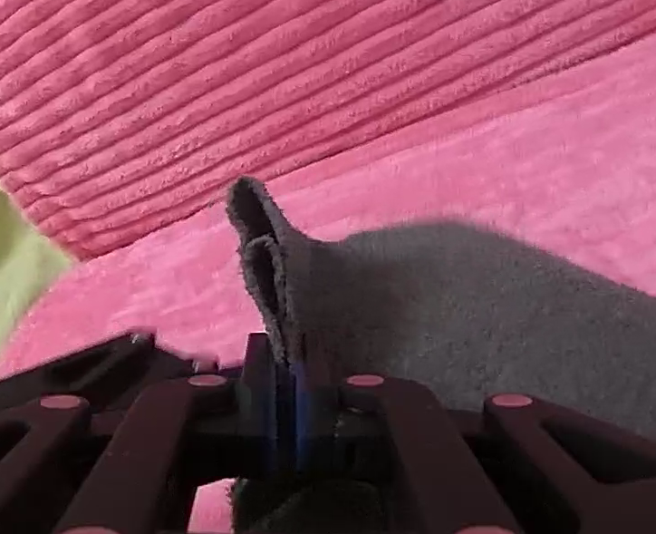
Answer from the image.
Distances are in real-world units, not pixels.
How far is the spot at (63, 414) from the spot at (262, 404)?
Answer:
3.2 centimeters
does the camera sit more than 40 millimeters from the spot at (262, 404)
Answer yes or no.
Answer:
yes
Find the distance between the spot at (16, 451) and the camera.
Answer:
7.2 centimeters
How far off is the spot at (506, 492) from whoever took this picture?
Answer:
7.9 centimeters
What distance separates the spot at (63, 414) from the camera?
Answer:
8.2 centimeters
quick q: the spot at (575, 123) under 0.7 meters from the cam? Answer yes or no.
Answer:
yes
